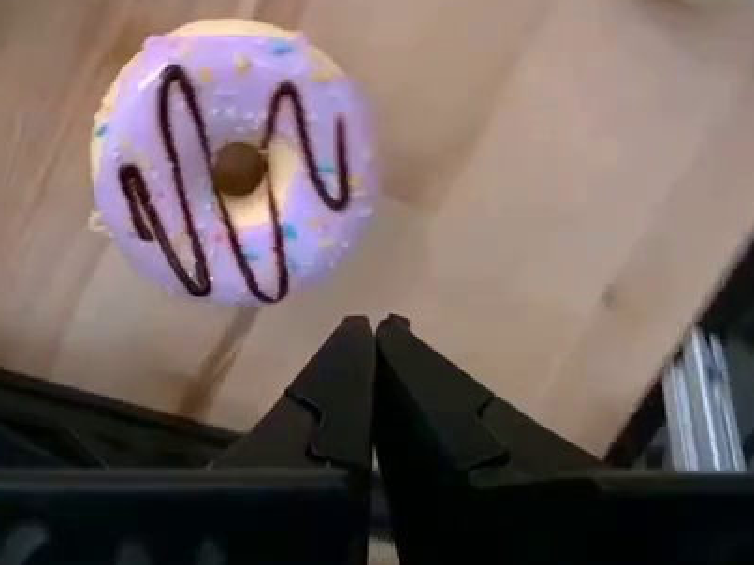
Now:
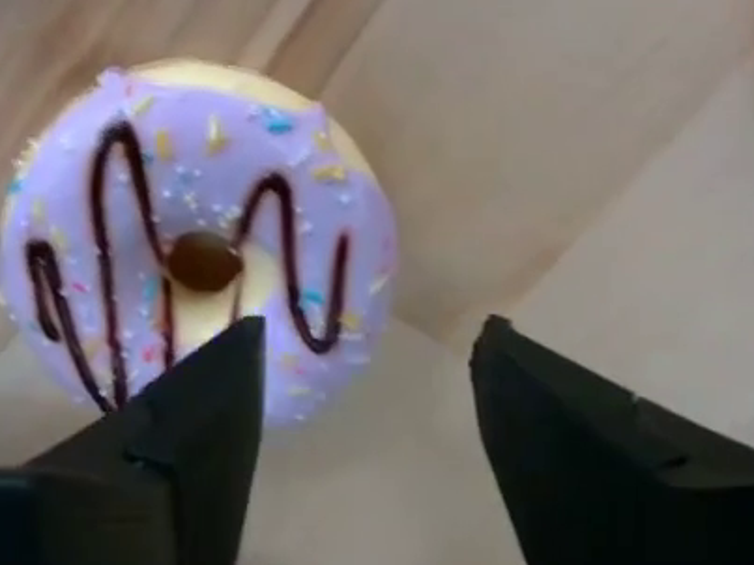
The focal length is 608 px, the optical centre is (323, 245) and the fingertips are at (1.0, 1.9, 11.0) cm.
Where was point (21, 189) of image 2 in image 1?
[107, 131]
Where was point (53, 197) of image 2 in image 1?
[134, 130]
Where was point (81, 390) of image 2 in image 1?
[171, 277]
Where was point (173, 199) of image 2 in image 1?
[219, 114]
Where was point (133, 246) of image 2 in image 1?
[195, 156]
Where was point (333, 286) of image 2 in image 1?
[339, 158]
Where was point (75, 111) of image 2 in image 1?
[134, 67]
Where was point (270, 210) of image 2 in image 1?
[286, 109]
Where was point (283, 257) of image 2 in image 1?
[301, 142]
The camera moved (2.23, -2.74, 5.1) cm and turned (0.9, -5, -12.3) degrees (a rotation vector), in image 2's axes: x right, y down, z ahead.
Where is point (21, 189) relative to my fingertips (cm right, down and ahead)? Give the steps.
In image 1: (107, 131)
Lens distortion: small
With the camera's turn undone = (107, 131) rotated by (-0.9, 5, 12.3) degrees = (192, 107)
Shift in x = 192 − 21 = 171 px
Pixels from centre = 192 − 323 = -131 px
Depth = (focal length × move right − pixels from centre × move ahead) / shift = (608 × 2.23 − (-131) × 5.1) / 171 = (1355.84 − (-668.1)) / 171 = 2023.94 / 171 = 11.8 cm
Right of the camera = (x − centre x) × depth / focal length = (21 − 323) × 11.8 / 608 = -5.9 cm
Down from the camera = (y − centre y) × depth / focal length = (189 − 245) × 11.8 / 608 = -1.1 cm
From the fingertips = (right, down, depth) − fingertips = (-5.9, -1.1, 11.8) − (1.0, 1.9, 11.0) = (-6.9, -3.0, 0.8) cm
Between the fingers? no
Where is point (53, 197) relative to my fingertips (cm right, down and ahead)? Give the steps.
In image 1: (134, 130)
Lens distortion: small
With the camera's turn undone = (134, 130) rotated by (-0.9, 5, 12.3) degrees = (218, 111)
Shift in x = 218 − 53 = 165 px
Pixels from centre = 218 − 323 = -105 px
Depth = (focal length × move right − pixels from centre × move ahead) / shift = (608 × 2.23 − (-105) × 5.1) / 165 = (1355.84 − (-535.5)) / 165 = 1891.34 / 165 = 11.5 cm
Right of the camera = (x − centre x) × depth / focal length = (53 − 323) × 11.5 / 608 = -5.1 cm
Down from the camera = (y − centre y) × depth / focal length = (197 − 245) × 11.5 / 608 = -0.9 cm
From the fingertips = (right, down, depth) − fingertips = (-5.1, -0.9, 11.5) − (1.0, 1.9, 11.0) = (-6.1, -2.8, 0.5) cm
Between the fingers? no
